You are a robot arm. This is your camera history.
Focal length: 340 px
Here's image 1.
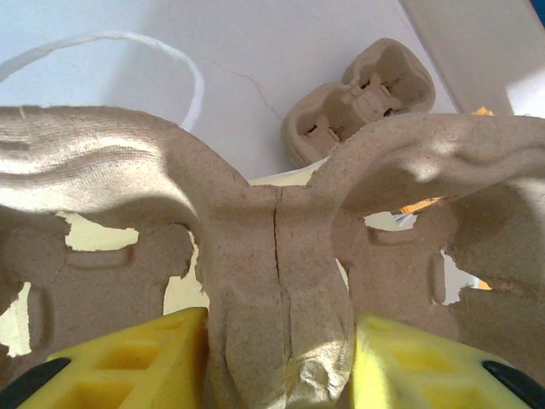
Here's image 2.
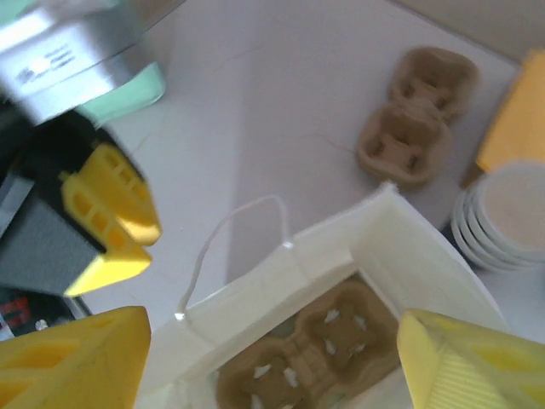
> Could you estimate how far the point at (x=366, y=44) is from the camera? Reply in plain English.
That's 56.8 cm.
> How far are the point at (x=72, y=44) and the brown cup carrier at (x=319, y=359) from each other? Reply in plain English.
Roughly 35.7 cm in a straight line.
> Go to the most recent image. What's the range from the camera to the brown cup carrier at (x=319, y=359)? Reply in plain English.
Close to 36.4 cm.
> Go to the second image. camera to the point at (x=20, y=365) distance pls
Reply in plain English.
6.6 cm or so.
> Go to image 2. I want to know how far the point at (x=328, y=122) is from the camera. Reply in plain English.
The camera is 52.1 cm from the point at (x=328, y=122).
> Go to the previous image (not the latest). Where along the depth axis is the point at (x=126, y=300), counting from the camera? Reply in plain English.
9.9 cm, roughly.
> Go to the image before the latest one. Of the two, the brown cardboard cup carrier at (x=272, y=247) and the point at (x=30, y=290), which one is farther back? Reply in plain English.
The point at (x=30, y=290) is deeper.
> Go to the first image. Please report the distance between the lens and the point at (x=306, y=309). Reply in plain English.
7.0 cm or so.
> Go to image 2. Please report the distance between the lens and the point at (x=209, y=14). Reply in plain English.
Somewhere near 63.8 cm.
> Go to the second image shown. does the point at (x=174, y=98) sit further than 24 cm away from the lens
yep
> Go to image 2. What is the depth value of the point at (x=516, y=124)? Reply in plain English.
The point at (x=516, y=124) sits about 42.6 cm away.
